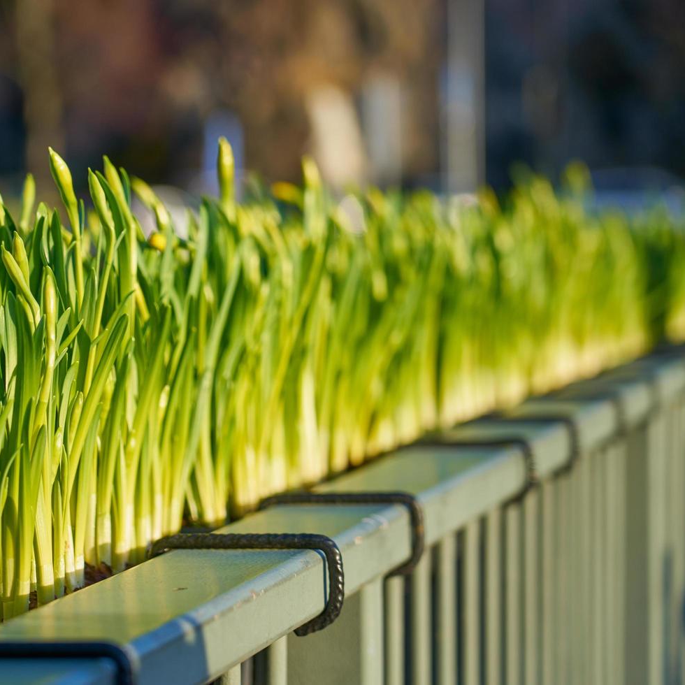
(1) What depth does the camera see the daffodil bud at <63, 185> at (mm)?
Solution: Roughly 1084 mm.
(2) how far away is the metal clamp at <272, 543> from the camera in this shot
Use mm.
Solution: Roughly 1039 mm.
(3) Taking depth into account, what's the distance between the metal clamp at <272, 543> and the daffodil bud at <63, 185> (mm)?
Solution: Roughly 214 mm.
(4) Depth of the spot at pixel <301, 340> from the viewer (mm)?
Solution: Roughly 1256 mm.
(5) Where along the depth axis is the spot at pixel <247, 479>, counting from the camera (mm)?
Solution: Roughly 1207 mm.
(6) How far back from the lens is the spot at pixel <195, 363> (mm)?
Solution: Roughly 1143 mm.
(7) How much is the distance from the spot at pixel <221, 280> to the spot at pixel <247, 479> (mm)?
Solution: Roughly 117 mm.
